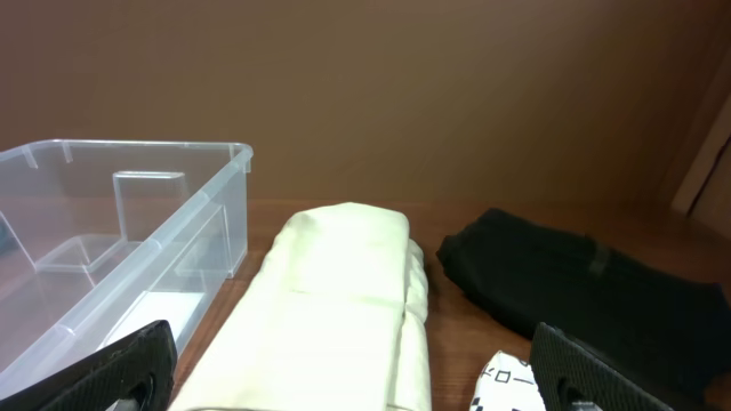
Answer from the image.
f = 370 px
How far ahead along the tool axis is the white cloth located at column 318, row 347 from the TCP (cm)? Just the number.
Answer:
14.1
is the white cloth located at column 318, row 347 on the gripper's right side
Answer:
no
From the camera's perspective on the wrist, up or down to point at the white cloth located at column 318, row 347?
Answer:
down
